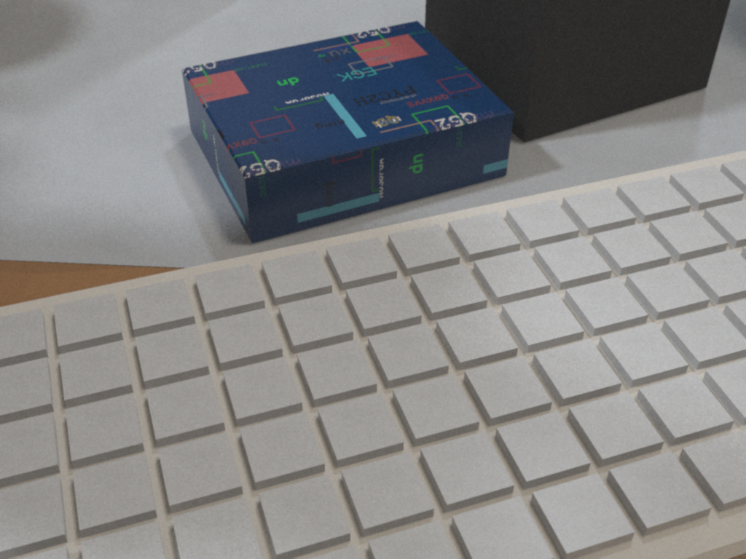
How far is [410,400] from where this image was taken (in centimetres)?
22.1

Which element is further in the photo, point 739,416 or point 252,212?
point 252,212

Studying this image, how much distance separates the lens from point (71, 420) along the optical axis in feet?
0.710

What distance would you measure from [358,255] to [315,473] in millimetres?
74

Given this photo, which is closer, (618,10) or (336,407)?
(336,407)

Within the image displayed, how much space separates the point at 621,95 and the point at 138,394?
214 millimetres

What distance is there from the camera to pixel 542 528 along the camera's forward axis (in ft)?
0.651

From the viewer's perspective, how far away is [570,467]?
207 millimetres

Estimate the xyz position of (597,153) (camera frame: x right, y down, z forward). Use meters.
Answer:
(0.081, -0.045, 0.330)

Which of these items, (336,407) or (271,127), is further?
(271,127)

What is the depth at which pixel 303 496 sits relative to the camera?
0.201m

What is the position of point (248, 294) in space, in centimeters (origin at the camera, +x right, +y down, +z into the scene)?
(-3.4, 0.4, 24.9)

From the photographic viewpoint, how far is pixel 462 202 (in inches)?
12.15

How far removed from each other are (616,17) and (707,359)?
140 mm

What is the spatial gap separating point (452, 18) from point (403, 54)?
36mm

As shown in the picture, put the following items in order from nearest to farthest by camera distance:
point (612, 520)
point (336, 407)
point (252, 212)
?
1. point (612, 520)
2. point (336, 407)
3. point (252, 212)

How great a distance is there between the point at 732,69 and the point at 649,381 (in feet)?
0.658

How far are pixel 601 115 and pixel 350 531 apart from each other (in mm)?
208

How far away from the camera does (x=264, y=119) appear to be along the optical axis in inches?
11.70

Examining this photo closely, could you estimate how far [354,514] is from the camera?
0.201 metres

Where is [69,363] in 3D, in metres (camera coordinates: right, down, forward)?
(-0.076, 0.021, 0.230)

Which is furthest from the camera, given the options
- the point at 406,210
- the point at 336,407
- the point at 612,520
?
the point at 406,210

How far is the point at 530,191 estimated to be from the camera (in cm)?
31.3
